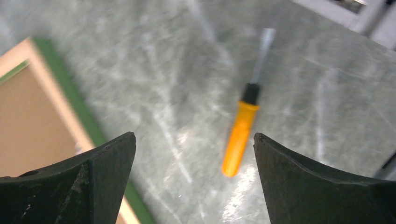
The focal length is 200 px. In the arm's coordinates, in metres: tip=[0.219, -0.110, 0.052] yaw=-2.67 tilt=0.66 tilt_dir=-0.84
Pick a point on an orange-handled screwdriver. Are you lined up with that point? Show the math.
Orange-handled screwdriver: at (240, 135)
Where the gripper would land if lowered straight down: (205, 119)
Gap right in the image: about 0.033 m
Gap up in the image: about -0.009 m
Image right, in the arm's axes = (cos(yaw), sin(yaw)) = (cos(-2.67), sin(-2.67)) = (-0.891, -0.454)
Image up, in the arm's axes = (-sin(yaw), cos(yaw)) = (0.454, -0.891)
Move = gap right * image right + gap up * image up = 0.033 * (-0.891, -0.454) + (-0.009) * (0.454, -0.891) = (-0.033, -0.007) m
New position = tip + move = (0.219, -0.110) + (-0.033, -0.007) = (0.186, -0.117) m
Length of the move = sqrt((-0.033)^2 + (-0.007)^2) = 0.034 m
Lined up (within 0.02 m)? 0.034 >= 0.02, so no
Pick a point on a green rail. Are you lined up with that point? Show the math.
Green rail: at (70, 98)
Where the gripper would land if lowered straight down: (205, 119)
Gap right in the image: about -0.134 m
Gap up in the image: about 0.019 m
Image right, in the arm's axes = (cos(yaw), sin(yaw)) = (cos(-2.67), sin(-2.67)) = (-0.891, -0.454)
Image up, in the arm's axes = (-sin(yaw), cos(yaw)) = (0.454, -0.891)
Move = gap right * image right + gap up * image up = -0.134 * (-0.891, -0.454) + 0.019 * (0.454, -0.891) = (0.128, 0.044) m
New position = tip + move = (0.219, -0.110) + (0.128, 0.044) = (0.347, -0.066) m
Length of the move = sqrt(0.128^2 + 0.044^2) = 0.135 m
Lined up (within 0.02 m)? 0.135 >= 0.02, so no
